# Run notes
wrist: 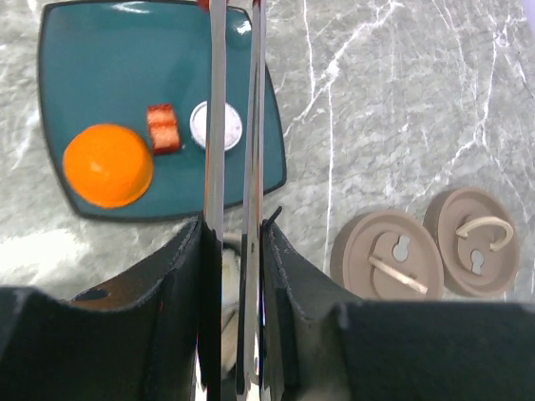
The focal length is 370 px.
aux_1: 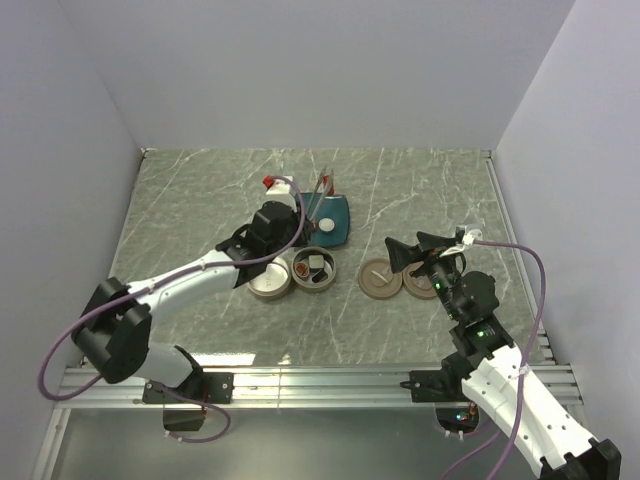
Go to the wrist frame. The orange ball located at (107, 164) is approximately 6.1 centimeters in width.
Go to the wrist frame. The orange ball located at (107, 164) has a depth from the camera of 25.2 centimeters.
